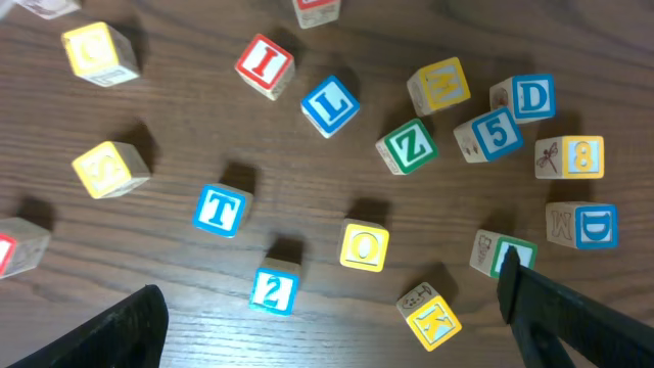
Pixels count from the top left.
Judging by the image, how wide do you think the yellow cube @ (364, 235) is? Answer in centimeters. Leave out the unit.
3.1
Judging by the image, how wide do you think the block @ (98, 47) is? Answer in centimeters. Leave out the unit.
4.1
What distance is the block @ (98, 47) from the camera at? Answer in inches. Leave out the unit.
8.5
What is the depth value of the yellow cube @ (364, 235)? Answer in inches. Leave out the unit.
9.0
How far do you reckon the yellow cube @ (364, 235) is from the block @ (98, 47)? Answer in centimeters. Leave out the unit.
21.7
